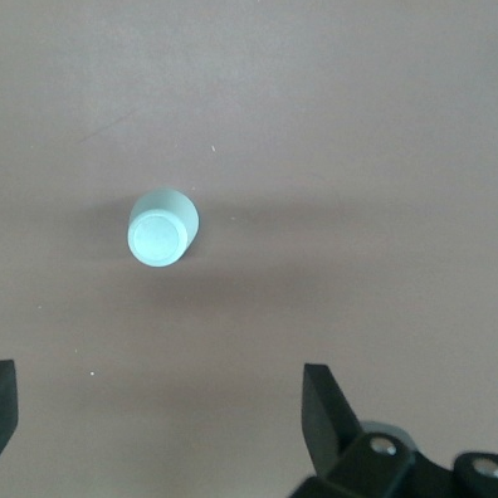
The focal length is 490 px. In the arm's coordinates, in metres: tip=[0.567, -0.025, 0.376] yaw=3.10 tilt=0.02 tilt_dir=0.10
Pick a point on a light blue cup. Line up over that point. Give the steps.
Light blue cup: pixel (164, 220)
Going straight down, the gripper lands at: (189, 218)
Gap right in the image ≈ -0.023 m
Gap up in the image ≈ 0.004 m
Image right, in the arm's axes = (cos(yaw), sin(yaw)) = (cos(3.10), sin(3.10)) = (-0.999, 0.042)
Image up, in the arm's axes = (-sin(yaw), cos(yaw)) = (-0.042, -0.999)
Move = gap right * image right + gap up * image up = -0.023 * (-0.999, 0.042) + 0.004 * (-0.042, -0.999) = (0.023, -0.005) m
Goal = tip + move = (0.567, -0.025) + (0.023, -0.005) = (0.590, -0.030) m
Distance to move = sqrt(0.023^2 + (-0.005)^2) = 0.024 m
Already lined up (within 0.02 m)? 0.024 >= 0.02, so no
